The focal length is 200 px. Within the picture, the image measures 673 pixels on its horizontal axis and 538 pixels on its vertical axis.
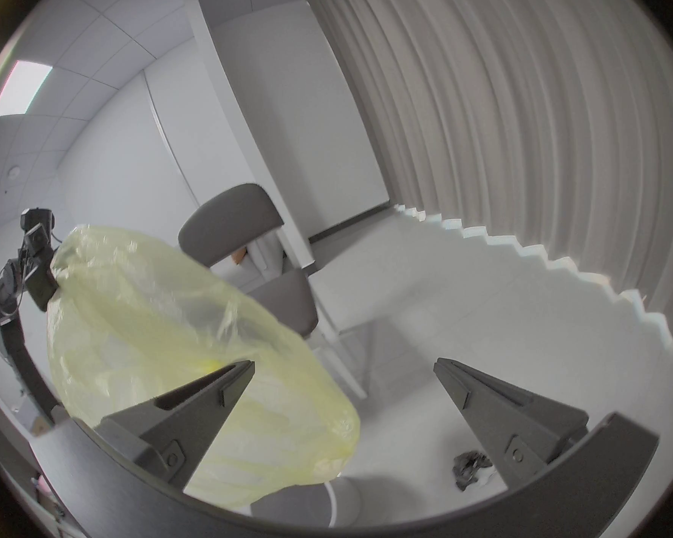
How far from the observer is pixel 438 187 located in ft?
4.317

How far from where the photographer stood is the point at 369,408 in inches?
23.54

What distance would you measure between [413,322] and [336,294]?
552 mm

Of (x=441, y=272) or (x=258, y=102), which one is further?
(x=258, y=102)

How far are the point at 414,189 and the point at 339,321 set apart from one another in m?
1.362

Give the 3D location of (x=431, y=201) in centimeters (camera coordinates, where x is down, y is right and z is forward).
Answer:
(-58.1, 81.2, 151.4)

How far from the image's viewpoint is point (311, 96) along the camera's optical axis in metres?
1.618

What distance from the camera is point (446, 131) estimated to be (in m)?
0.952

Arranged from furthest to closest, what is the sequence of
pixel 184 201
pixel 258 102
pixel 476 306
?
pixel 184 201
pixel 258 102
pixel 476 306

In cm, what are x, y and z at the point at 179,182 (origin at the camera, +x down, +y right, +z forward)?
(-92.9, -172.0, 168.4)

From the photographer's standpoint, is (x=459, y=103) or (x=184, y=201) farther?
(x=184, y=201)

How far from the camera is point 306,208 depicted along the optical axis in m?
2.100

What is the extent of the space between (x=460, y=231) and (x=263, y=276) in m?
1.550

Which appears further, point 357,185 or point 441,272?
point 357,185

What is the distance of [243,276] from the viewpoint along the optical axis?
1458 mm

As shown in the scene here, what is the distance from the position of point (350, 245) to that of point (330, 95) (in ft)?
5.362

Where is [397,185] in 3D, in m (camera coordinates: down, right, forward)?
(-0.889, 0.648, 1.940)

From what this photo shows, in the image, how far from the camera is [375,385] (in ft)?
2.183

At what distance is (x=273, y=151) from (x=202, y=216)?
5.176 ft

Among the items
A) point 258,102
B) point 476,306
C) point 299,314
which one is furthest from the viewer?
point 258,102

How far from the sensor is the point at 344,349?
87.1 centimetres

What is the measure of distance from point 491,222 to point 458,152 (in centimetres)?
48.7

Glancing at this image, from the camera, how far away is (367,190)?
213.5 cm
